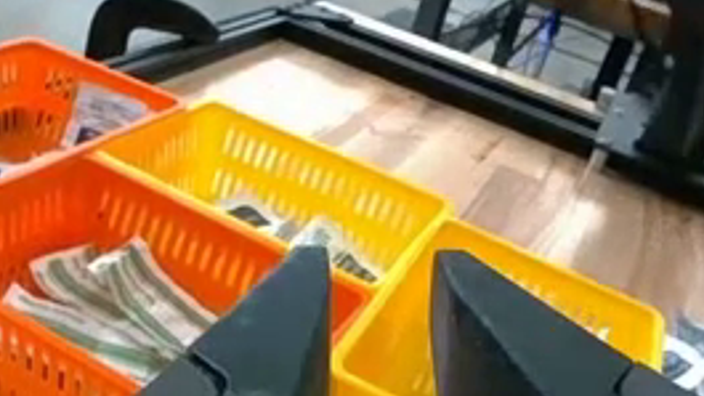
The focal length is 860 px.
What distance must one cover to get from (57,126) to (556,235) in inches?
12.52

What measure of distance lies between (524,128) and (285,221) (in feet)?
0.97

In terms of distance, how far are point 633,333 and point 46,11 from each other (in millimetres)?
2530

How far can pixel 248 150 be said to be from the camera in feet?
1.60

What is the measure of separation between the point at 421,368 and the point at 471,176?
231 millimetres

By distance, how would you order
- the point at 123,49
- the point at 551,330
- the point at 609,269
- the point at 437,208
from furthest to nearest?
the point at 123,49 > the point at 609,269 > the point at 437,208 > the point at 551,330

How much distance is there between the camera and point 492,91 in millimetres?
742

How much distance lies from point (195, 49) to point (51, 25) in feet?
6.69

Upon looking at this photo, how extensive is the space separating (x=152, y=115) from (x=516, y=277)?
0.660 feet

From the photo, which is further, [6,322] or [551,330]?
[6,322]

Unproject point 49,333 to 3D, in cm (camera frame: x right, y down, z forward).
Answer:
(-10.3, 4.6, 28.8)

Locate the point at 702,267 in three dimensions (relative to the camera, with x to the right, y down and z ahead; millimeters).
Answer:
(228, 44, 575)

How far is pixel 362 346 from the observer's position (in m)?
0.35

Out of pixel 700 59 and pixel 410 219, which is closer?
pixel 700 59

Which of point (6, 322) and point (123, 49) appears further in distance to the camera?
point (123, 49)

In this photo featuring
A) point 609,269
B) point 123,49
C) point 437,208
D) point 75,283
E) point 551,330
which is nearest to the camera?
point 551,330

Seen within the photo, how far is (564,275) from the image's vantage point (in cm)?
41.7

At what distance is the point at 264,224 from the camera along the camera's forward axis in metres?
0.47

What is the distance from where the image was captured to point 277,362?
74 millimetres

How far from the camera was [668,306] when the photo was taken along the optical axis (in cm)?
51.9

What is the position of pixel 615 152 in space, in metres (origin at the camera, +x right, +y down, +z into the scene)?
(0.200, -0.035, 0.668)

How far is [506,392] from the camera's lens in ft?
0.26

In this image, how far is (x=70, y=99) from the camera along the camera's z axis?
49.2cm
